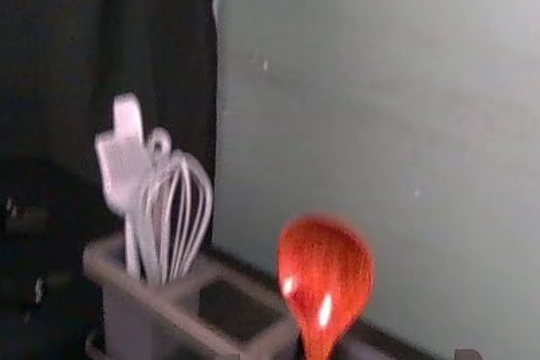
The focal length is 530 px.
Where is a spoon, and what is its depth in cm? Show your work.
Position in the image: (326, 264)
Edge pixels: (287, 304), (365, 304)
Span in the image = 365 - 287 = 78 px
True span ≈ 4.7 cm
Distance = focal length × true span / span in the image = 530 × 4.7 / 78 = 31.9 cm
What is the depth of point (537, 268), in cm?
76.9
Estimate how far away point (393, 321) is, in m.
0.937
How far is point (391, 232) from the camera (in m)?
0.888
